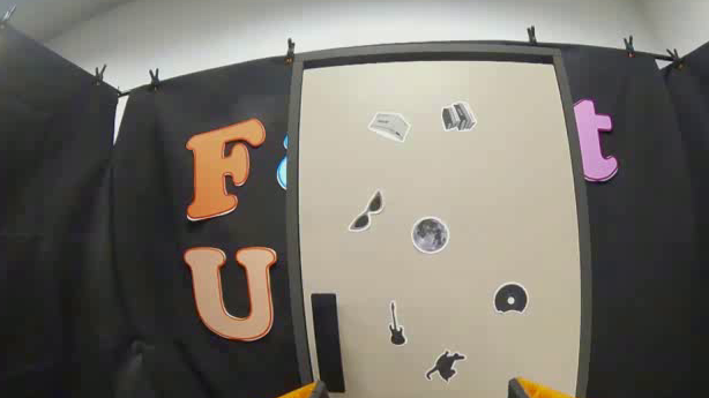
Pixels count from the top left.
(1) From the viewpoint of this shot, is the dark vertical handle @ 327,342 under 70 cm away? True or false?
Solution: True
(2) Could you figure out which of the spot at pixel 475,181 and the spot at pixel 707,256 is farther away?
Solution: spot at pixel 707,256
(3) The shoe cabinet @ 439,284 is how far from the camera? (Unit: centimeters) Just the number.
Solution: 42.3
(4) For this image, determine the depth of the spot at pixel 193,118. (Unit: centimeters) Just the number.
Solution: 112.7
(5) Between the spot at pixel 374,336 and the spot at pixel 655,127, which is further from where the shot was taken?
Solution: spot at pixel 655,127
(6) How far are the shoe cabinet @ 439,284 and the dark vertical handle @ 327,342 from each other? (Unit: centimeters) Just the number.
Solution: 15.8
